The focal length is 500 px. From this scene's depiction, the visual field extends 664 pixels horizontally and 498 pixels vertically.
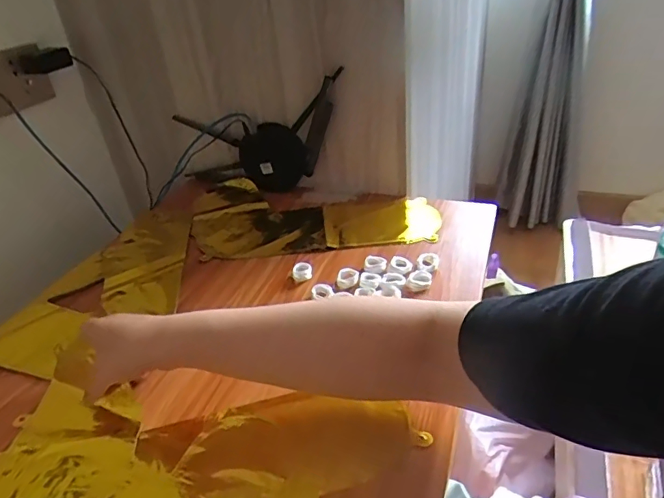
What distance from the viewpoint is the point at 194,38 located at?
0.772 meters

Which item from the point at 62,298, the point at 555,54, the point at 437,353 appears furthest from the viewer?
the point at 555,54

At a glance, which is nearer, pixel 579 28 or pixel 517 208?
pixel 579 28

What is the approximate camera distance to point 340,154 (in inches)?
33.02

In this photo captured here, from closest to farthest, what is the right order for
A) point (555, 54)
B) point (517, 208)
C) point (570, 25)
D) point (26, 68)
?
point (26, 68) → point (570, 25) → point (555, 54) → point (517, 208)

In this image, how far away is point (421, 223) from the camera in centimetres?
73.4

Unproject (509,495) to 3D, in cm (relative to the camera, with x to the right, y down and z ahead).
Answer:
(22.4, 31.1, 62.8)

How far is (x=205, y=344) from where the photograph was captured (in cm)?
41.1

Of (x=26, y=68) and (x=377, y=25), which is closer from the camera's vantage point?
(x=377, y=25)

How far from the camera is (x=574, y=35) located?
142.0 cm

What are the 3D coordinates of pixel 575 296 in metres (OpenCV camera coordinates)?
(0.154, 0.030, 0.315)

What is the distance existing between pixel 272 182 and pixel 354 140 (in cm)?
15.5

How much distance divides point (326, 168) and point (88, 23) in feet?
1.486

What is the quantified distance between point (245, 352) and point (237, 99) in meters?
0.524

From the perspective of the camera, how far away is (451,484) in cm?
65.6

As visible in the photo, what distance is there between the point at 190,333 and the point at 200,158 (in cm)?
52.7

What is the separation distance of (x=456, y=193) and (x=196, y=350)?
191.2 cm

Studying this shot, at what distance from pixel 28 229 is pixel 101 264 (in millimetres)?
229

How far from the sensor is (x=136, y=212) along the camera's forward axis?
39.53 inches

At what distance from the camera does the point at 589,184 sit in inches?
89.20

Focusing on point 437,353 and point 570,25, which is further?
point 570,25

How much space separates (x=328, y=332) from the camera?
1.311 feet

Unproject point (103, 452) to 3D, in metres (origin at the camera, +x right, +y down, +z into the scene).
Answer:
(-0.208, 0.186, 0.453)
